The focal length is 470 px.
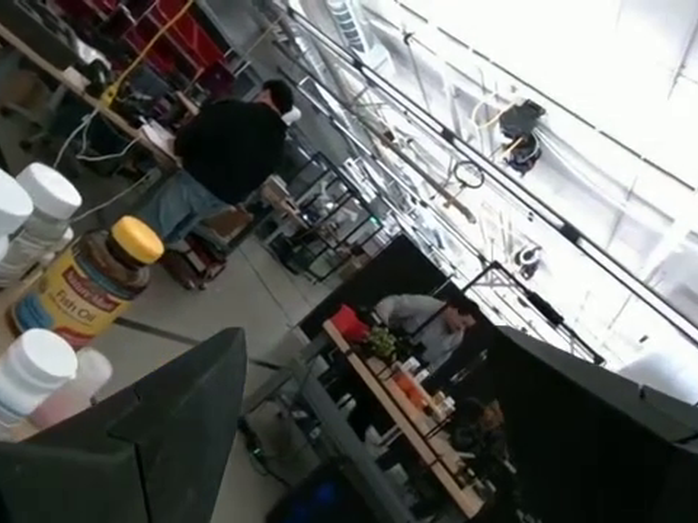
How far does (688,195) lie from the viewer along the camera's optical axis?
3419 mm

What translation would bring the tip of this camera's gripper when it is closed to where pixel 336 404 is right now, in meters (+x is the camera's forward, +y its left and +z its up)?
(2.429, 0.075, -0.755)

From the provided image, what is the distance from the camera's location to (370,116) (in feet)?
16.199

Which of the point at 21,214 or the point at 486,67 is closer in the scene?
the point at 21,214

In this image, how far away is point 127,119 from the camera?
7.743 ft

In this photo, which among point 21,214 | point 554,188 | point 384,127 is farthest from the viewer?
point 384,127

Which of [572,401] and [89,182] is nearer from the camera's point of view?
[572,401]

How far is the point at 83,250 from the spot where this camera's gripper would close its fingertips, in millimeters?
356

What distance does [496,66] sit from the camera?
4061 mm

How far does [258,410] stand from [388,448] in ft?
2.744

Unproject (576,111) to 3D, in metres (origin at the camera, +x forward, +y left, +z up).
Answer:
(3.758, -1.763, 1.171)

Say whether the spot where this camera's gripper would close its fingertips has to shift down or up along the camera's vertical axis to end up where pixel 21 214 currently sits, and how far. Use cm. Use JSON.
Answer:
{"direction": "up", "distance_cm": 4.9}

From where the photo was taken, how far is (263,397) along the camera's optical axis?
8.894 feet

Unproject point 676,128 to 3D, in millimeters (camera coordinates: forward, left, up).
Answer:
(3155, -2115, 861)

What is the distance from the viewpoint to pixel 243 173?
2.467m

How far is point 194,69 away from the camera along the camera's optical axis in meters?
4.325

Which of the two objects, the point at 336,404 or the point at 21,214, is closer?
the point at 21,214

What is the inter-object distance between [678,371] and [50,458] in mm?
4621

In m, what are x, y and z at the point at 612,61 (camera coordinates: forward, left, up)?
(3.186, -1.730, 1.316)

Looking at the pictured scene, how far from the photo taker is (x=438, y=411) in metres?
2.544

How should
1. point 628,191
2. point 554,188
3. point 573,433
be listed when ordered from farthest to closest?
point 554,188, point 628,191, point 573,433

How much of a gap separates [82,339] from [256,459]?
241.5cm

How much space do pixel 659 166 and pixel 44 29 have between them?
12.522 ft

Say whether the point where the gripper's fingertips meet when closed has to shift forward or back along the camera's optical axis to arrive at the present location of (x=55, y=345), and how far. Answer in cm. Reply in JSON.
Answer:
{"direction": "forward", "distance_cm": 18.5}

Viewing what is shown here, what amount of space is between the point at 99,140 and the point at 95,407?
3018mm

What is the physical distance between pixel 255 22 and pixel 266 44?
0.240m

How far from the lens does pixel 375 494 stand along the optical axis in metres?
2.146
